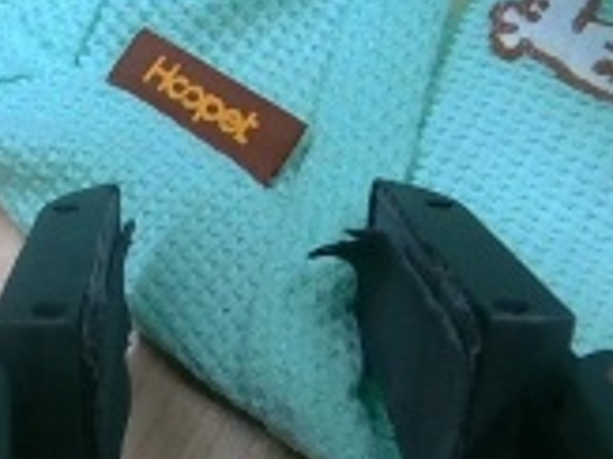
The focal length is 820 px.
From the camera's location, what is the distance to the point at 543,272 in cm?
10.4

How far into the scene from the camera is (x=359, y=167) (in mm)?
107

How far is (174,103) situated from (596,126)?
0.189 feet

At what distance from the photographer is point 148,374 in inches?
4.09

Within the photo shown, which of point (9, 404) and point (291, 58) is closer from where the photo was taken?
point (9, 404)

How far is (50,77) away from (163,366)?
5.0 cm

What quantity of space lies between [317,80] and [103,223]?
47mm

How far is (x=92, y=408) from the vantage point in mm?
71

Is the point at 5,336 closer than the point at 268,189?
Yes

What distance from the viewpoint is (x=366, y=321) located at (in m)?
0.096

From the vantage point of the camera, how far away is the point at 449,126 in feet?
0.376

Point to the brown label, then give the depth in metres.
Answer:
(204, 103), 0.118 metres

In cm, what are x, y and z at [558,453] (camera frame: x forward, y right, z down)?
(7.1, 2.1, 1.9)

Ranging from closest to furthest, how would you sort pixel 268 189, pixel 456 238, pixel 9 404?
pixel 9 404
pixel 456 238
pixel 268 189

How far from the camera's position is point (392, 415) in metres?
0.089

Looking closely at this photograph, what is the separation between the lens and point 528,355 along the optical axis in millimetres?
73

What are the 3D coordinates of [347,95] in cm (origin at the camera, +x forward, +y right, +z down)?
(11.7, 0.5, -1.9)
